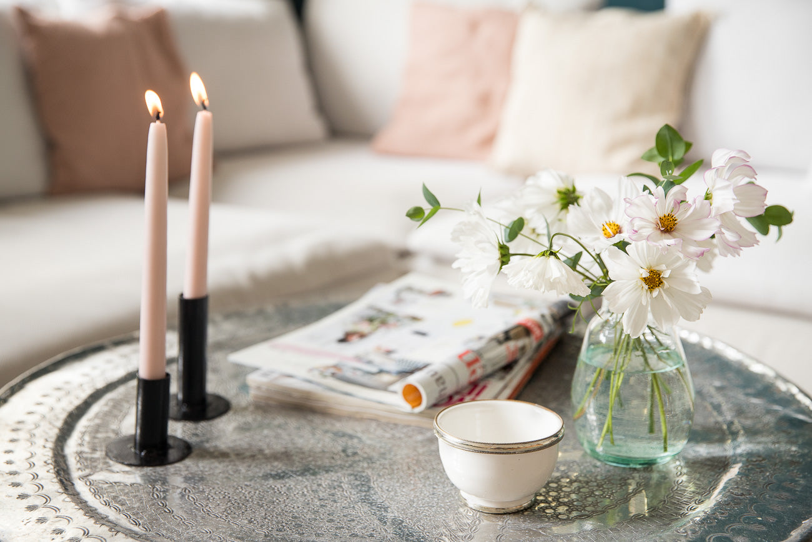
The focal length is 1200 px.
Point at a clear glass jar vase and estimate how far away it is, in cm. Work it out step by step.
Location: (632, 394)
Opposite edges: (619, 314), (643, 466)
Apparent span = sqrt((643 - 619)^2 + (466 - 314)^2) = 154 px
True span ≈ 13.3 cm
Depth = focal length * true span / apparent span = 1200 * 13.3 / 154 = 103.6 cm
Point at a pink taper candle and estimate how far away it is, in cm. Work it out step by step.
Location: (155, 251)
Opposite edges: (153, 378), (155, 95)
Apparent span = sqrt((155 - 153)^2 + (378 - 95)^2) = 283 px
True span ≈ 23.9 cm
Depth = focal length * true span / apparent span = 1200 * 23.9 / 283 = 101.3 cm
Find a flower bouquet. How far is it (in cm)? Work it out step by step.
Location: (624, 274)
Opposite edges: (620, 462), (663, 127)
Apparent span = sqrt((663 - 620)^2 + (462 - 127)^2) = 338 px
True span ≈ 28.6 cm
Depth = focal length * true span / apparent span = 1200 * 28.6 / 338 = 101.5 cm
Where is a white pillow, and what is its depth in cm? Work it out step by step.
Location: (593, 89)
Opposite edges: (491, 156), (706, 21)
Apparent span = sqrt((706 - 491)^2 + (156 - 21)^2) = 254 px
True span ≈ 45.9 cm
Depth = focal length * true span / apparent span = 1200 * 45.9 / 254 = 216.9 cm
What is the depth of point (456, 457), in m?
0.960
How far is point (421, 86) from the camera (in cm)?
252.7
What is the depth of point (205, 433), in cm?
110.3
